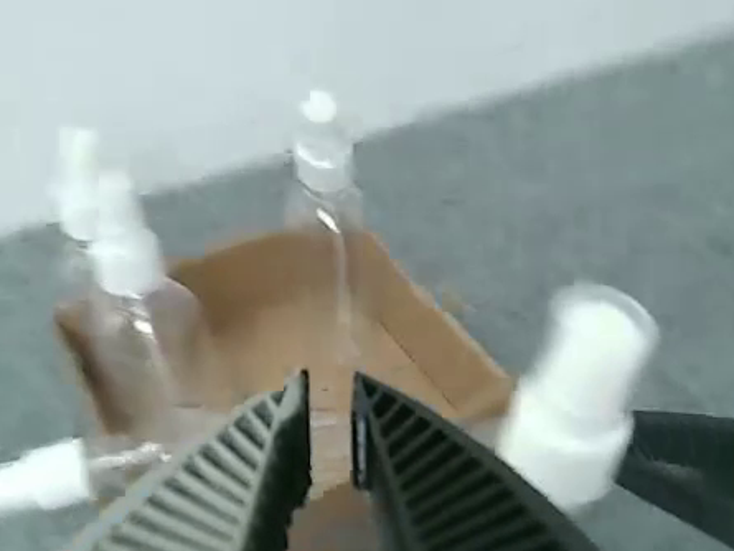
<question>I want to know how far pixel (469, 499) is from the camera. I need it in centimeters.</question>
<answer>Maybe 10.1 centimeters.</answer>
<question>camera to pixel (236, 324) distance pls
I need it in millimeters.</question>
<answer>It's 509 millimeters away.</answer>
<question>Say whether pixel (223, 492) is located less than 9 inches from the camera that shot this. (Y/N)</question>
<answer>Y</answer>
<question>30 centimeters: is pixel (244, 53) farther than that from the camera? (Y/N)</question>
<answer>Y</answer>
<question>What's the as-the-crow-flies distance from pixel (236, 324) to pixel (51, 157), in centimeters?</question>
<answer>Just about 20.9 centimeters.</answer>
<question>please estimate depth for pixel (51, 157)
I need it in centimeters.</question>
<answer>That's 57.9 centimeters.</answer>
